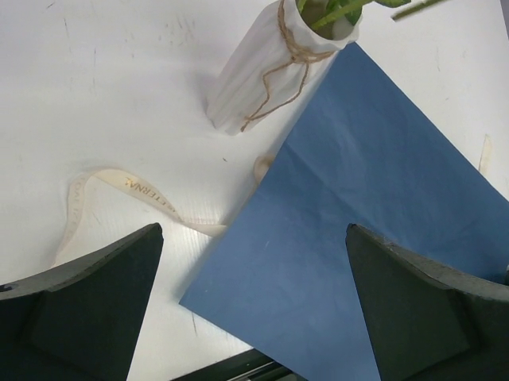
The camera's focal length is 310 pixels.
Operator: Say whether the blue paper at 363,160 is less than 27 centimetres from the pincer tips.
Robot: No.
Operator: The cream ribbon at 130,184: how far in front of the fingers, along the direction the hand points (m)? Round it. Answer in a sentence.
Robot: The fingertips would draw level with the cream ribbon at 130,184 after a forward move of 0.18 metres.
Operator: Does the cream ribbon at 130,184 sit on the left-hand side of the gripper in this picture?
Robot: Yes.
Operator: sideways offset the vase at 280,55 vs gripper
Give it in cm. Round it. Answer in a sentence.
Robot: Lining my fingers up with the vase at 280,55 takes a sideways move of 2 centimetres to the right.
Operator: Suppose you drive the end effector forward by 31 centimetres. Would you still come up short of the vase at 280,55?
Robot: No.
